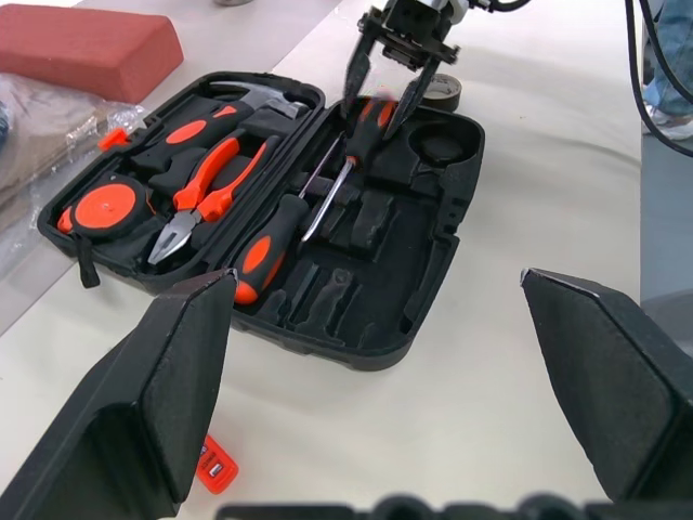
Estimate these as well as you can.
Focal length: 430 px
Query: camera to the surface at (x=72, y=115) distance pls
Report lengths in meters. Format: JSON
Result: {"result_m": 0.41}
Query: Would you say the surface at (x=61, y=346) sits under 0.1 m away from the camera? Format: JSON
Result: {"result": false}
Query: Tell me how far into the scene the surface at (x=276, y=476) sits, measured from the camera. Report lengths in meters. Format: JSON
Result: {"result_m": 0.22}
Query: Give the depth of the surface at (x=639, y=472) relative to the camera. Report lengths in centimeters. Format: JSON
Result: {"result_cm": 6}
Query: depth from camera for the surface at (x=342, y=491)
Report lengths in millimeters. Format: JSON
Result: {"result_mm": 214}
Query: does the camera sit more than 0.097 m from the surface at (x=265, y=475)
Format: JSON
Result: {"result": true}
